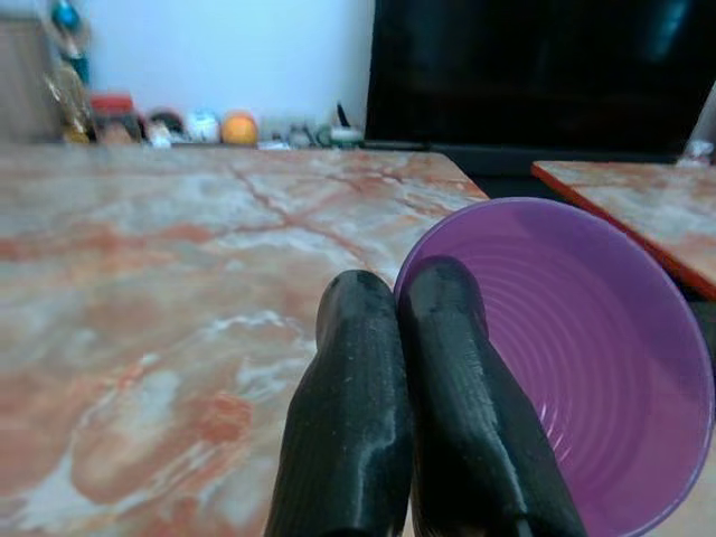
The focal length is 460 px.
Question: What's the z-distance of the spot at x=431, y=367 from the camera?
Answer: About 68 millimeters from the camera.

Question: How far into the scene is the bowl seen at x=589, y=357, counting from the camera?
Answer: Estimated at 124 millimeters.

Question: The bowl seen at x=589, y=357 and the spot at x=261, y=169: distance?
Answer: roughly 663 millimeters

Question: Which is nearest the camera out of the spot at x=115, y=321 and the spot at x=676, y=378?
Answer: It's the spot at x=676, y=378.

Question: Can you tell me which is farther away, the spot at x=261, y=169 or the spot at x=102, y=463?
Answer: Farther: the spot at x=261, y=169

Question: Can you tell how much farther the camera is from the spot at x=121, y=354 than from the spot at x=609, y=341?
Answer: The spot at x=121, y=354 sits 221 millimeters further back.

